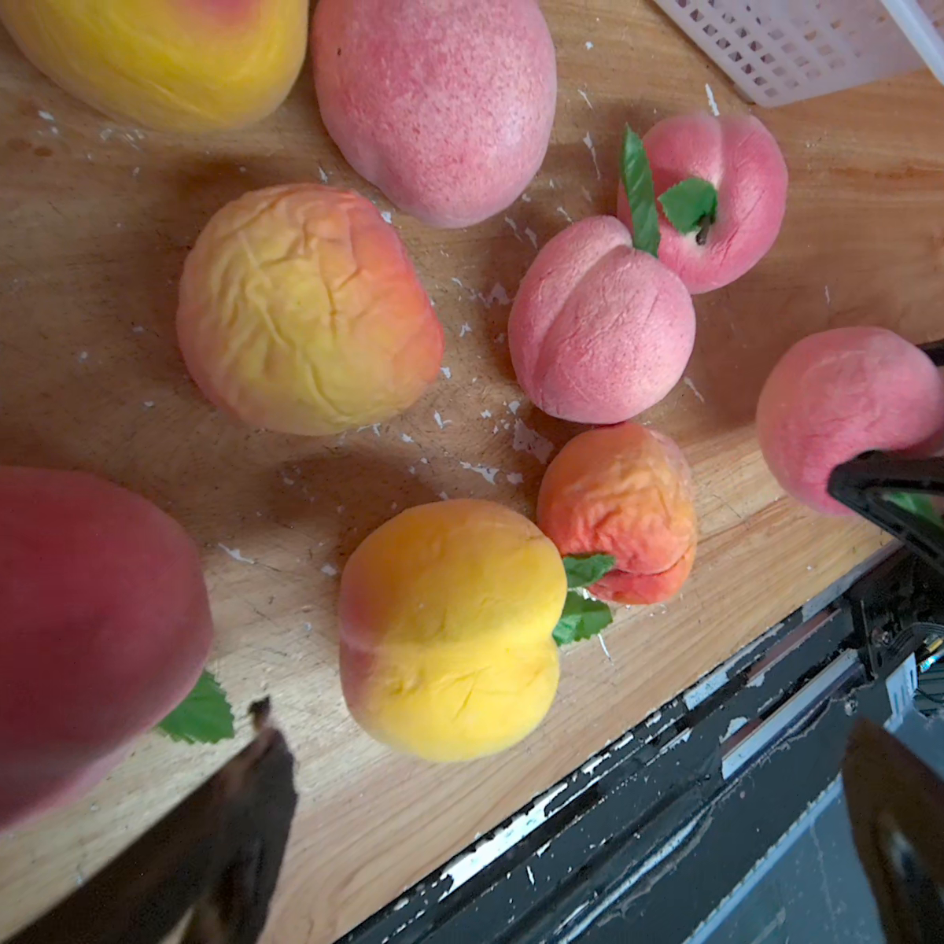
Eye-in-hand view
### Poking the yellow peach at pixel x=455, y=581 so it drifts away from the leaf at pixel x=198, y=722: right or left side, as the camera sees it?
Left.

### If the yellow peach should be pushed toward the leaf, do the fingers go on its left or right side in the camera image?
Right.

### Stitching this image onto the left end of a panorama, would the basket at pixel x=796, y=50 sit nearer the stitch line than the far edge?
Yes.

